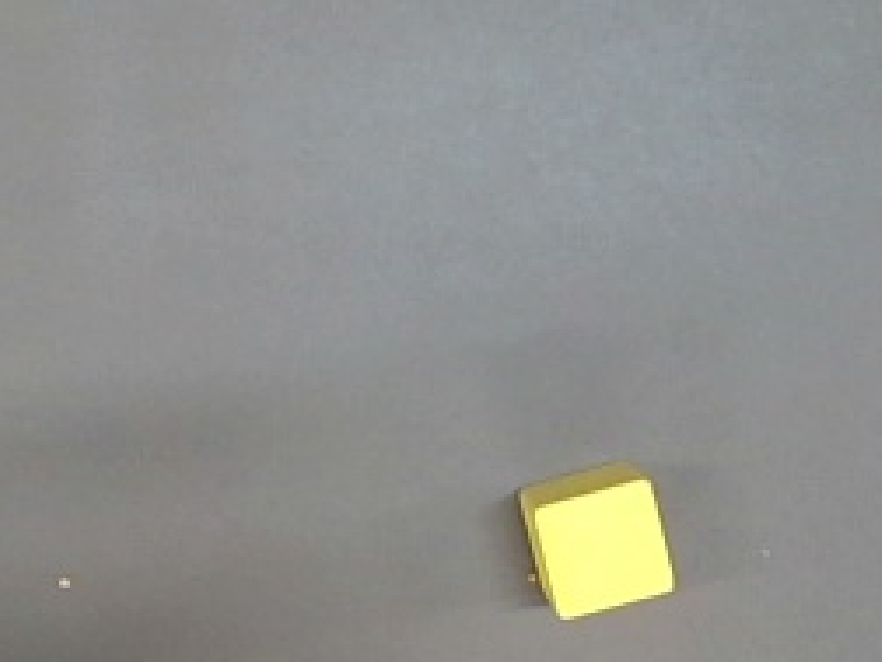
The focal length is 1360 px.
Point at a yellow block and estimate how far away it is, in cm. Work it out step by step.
Position in the image: (589, 523)
Edges: (581, 475), (615, 603)
Size in the image = sqrt((615 - 581)**2 + (603 - 475)**2) = 132 px
Actual size ~ 5.5 cm
Distance from the camera = focal length * actual size / size in the image = 1360 * 5.5 / 132 = 56.7 cm
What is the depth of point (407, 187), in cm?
57.6
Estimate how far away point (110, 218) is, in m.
0.580
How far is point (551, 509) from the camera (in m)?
0.553
